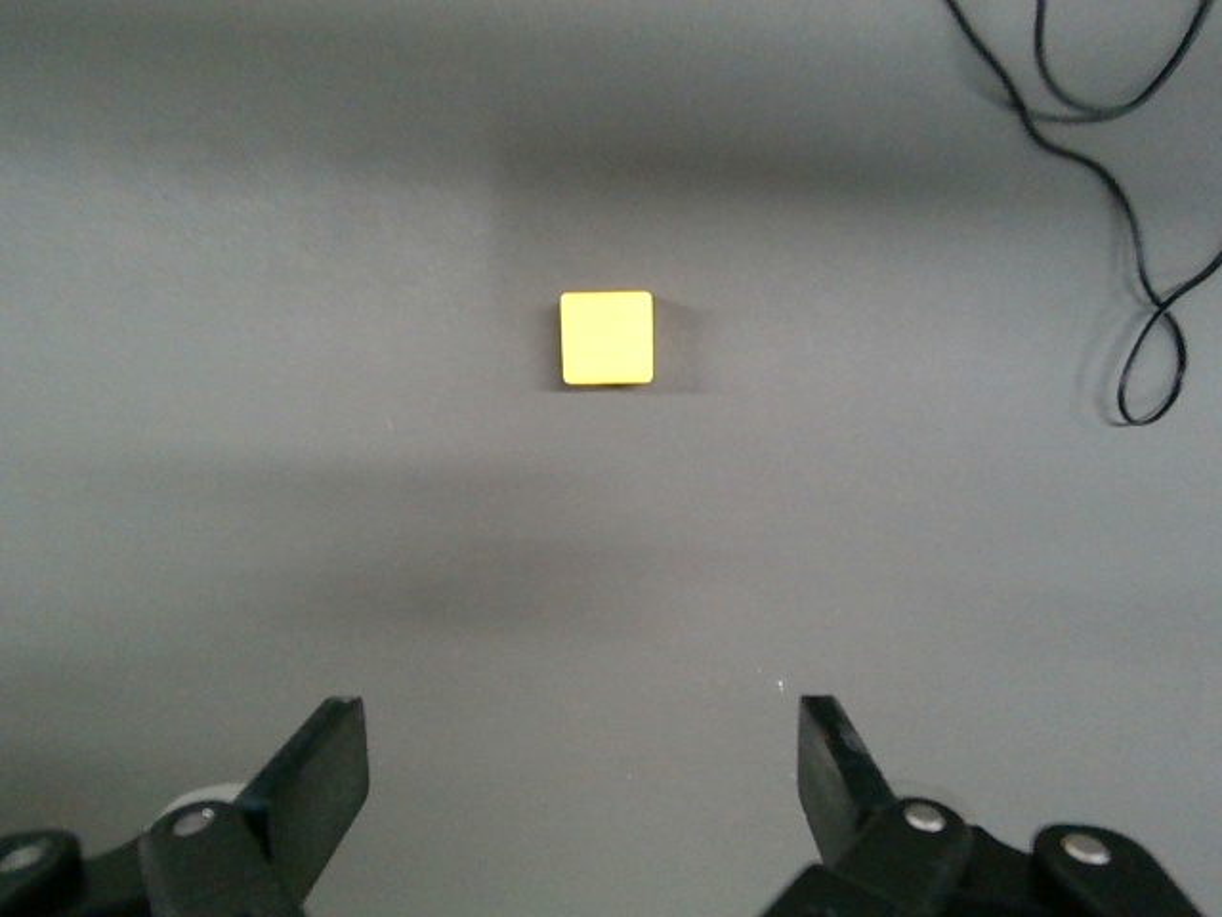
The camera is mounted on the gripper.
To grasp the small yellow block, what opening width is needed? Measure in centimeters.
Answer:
About 4.9 cm
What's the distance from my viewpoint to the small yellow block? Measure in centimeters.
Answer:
About 40.6 cm
